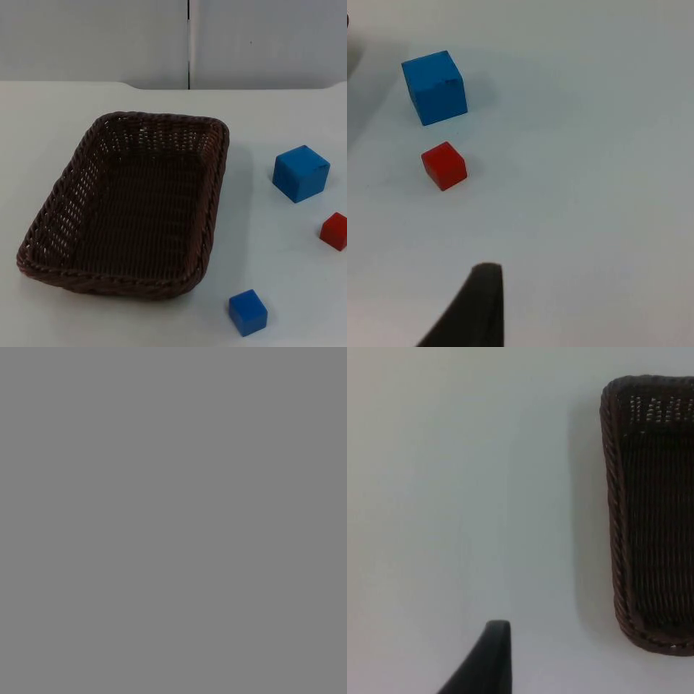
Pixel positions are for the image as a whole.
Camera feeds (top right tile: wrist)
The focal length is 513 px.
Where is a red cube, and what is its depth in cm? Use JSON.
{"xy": [443, 165], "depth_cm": 46.4}
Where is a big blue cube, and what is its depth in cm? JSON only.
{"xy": [434, 88], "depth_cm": 49.8}
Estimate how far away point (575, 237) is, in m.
0.441
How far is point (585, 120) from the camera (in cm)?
53.3
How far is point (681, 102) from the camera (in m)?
0.546
